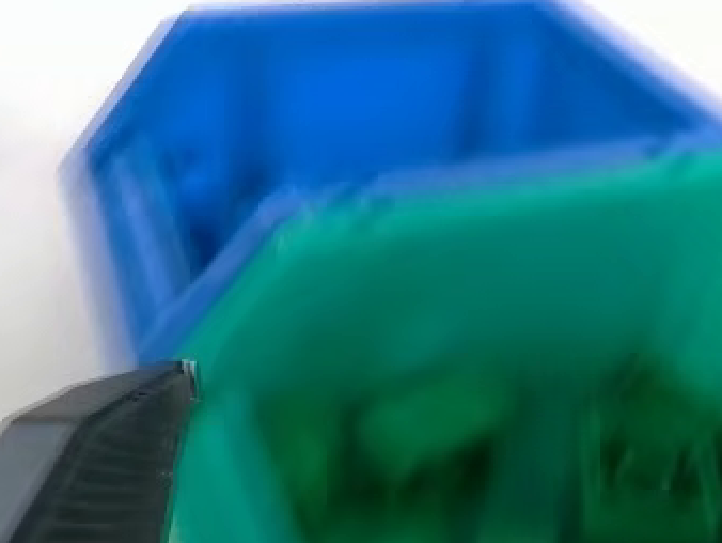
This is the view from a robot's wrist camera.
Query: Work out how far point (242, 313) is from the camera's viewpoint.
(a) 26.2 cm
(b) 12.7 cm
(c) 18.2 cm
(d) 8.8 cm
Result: c
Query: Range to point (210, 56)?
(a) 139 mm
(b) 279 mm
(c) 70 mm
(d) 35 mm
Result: b
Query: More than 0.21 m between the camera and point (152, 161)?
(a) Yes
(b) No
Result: a
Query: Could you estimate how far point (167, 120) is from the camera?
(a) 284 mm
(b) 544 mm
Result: a
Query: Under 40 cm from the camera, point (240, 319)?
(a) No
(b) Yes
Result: b
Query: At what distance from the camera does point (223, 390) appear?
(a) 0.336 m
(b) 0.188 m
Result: b
